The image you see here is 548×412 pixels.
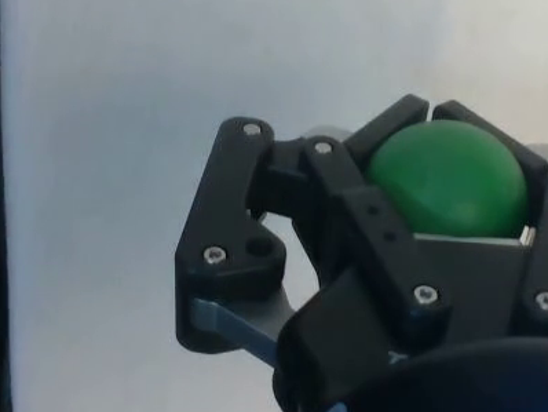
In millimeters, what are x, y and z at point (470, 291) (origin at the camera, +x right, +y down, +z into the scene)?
(34, 15, 143)

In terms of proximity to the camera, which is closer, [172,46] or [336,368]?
[336,368]

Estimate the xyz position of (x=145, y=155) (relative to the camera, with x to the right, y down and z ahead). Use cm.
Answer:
(-5.5, -2.2, 36.7)

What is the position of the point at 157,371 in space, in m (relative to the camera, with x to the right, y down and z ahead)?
(-0.062, 0.088, 0.450)

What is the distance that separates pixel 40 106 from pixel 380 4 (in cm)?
14.7

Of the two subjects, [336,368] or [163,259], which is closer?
[336,368]

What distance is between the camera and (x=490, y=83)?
33.0 cm

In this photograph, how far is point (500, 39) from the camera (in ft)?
1.045

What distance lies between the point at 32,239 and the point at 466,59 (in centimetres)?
21.5

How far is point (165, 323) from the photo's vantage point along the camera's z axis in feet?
1.401

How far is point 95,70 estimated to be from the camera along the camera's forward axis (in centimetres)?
34.5

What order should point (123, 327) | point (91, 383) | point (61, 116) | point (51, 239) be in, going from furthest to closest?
point (91, 383)
point (123, 327)
point (51, 239)
point (61, 116)

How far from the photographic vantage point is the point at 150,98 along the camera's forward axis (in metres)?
0.350

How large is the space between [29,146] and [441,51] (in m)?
0.179

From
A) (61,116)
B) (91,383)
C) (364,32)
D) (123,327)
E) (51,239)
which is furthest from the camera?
(91,383)

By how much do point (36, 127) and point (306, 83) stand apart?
0.384 ft

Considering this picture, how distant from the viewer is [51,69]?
0.346m

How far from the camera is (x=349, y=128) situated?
0.349 m

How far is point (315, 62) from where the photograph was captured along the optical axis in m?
0.332

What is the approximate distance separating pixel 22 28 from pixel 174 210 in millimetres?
99

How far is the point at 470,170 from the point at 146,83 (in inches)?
7.81

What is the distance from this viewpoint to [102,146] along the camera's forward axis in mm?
366

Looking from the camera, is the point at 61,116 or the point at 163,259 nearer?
the point at 61,116
